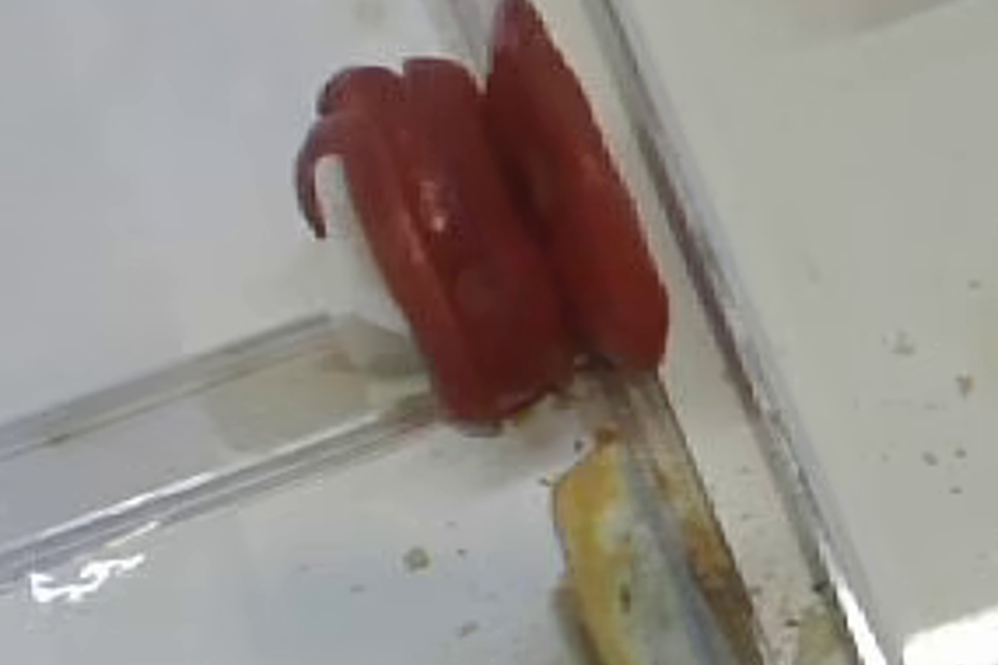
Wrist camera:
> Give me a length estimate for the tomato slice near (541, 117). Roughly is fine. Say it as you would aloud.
eight centimetres
